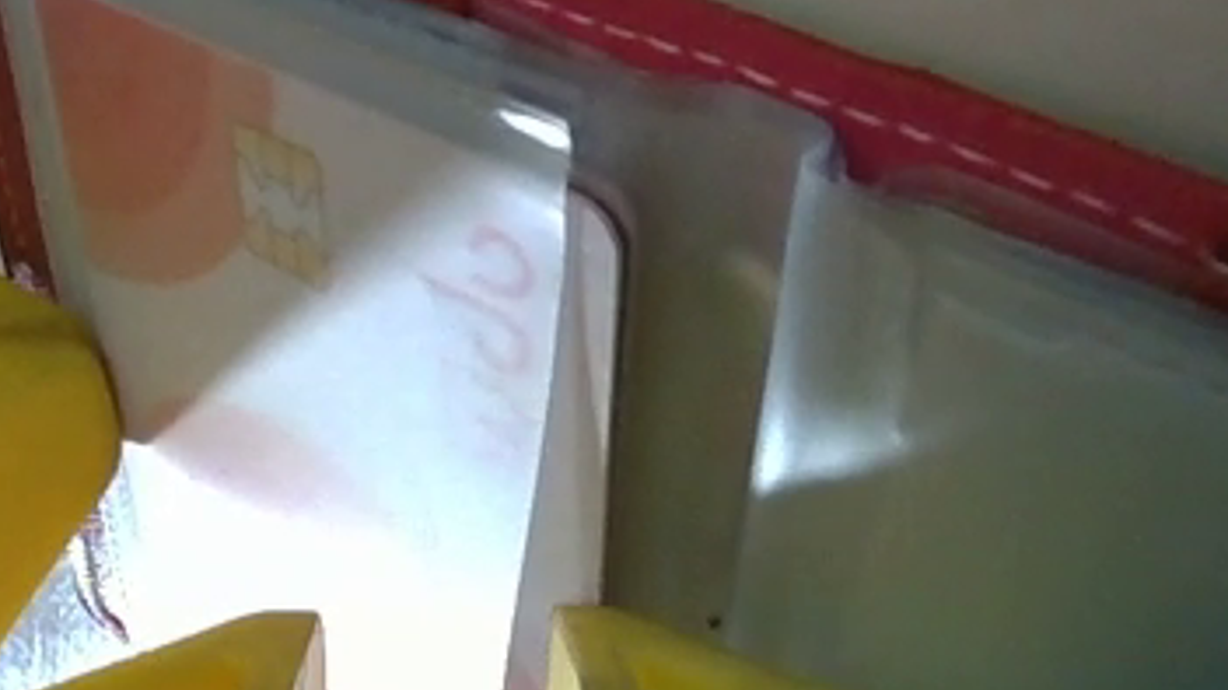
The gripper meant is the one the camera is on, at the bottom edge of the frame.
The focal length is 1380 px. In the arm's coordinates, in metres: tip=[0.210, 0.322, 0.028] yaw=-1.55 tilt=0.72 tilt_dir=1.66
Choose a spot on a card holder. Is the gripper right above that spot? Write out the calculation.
Card holder: pixel (708, 61)
Spot straight below the gripper: (513, 611)
Offset right in the picture ≈ 0.008 m
Offset up in the picture ≈ 0.044 m
Picture right, in the arm's axes = (cos(yaw), sin(yaw)) = (cos(-1.55), sin(-1.55)) = (0.021, -1.000)
Picture up, in the arm's axes = (-sin(yaw), cos(yaw)) = (1.000, 0.021)
Move = offset right · picture right + offset up · picture up = 0.008 · (0.021, -1.000) + 0.044 · (1.000, 0.021) = (0.044, -0.007) m
Target = tip + move = (0.210, 0.322) + (0.044, -0.007) = (0.254, 0.315) m
Length of the move = √(0.044² + (-0.007)²) = 0.045 m
Lined up (within 0.02 m)? 0.045 ≥ 0.02, so no
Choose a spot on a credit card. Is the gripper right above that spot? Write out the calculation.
Credit card: pixel (323, 362)
Spot straight below the gripper: (513, 611)
Offset right in the picture ≈ -0.019 m
Offset up in the picture ≈ 0.013 m
Picture right, in the arm's axes = (cos(yaw), sin(yaw)) = (cos(-1.55), sin(-1.55)) = (0.021, -1.000)
Picture up, in the arm's axes = (-sin(yaw), cos(yaw)) = (1.000, 0.021)
Move = offset right · picture right + offset up · picture up = -0.019 · (0.021, -1.000) + 0.013 · (1.000, 0.021) = (0.013, 0.019) m
Target = tip + move = (0.210, 0.322) + (0.013, 0.019) = (0.223, 0.341) m
Length of the move = √(0.013² + 0.019²) = 0.023 m
Lined up (within 0.02 m)? 0.023 ≥ 0.02, so no
